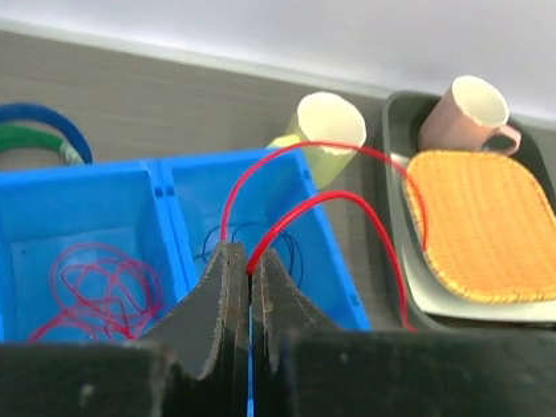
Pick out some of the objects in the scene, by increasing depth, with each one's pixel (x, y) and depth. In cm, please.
- blue plastic bin: [198, 187], 52.9 cm
- black wire: [295, 254], 55.1 cm
- yellow mug: [324, 116], 58.1 cm
- pink mug: [473, 112], 68.1 cm

